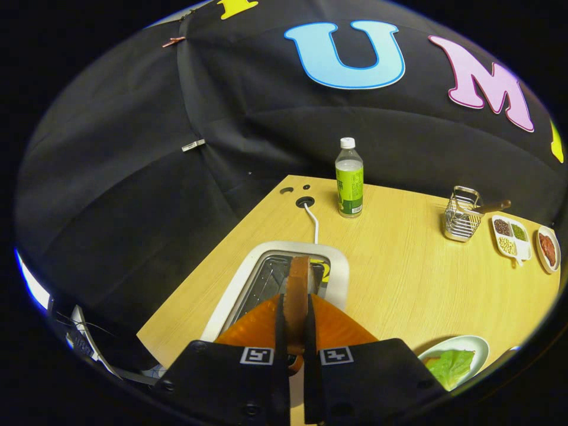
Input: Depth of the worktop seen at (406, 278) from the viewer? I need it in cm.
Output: 29.6cm
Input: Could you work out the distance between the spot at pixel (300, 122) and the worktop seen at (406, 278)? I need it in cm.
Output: 58.0cm
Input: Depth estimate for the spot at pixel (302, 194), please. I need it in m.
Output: 0.614m
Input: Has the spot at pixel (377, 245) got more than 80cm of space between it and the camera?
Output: No
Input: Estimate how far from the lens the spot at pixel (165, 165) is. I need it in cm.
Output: 66.3cm
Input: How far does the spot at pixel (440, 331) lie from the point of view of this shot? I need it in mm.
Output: 181mm
